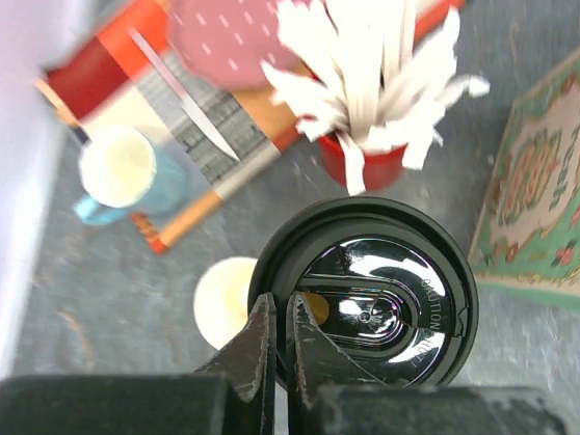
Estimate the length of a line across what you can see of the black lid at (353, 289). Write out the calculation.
Physical size ~ 8.4 cm
Opposite edges: (251, 286), (476, 294)
Size in the image = sqrt((476 - 251)**2 + (294 - 286)**2) = 225 px
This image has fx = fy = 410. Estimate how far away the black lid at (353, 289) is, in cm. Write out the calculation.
Depth = focal length * physical size / size in the image = 410 * 8.4 / 225 = 15.3 cm
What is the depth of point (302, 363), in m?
0.085
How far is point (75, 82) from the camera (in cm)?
54.9
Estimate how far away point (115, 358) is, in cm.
52.9
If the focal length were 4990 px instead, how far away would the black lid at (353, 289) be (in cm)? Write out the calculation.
Depth = focal length * physical size / size in the image = 4990 * 8.4 / 225 = 186.3 cm
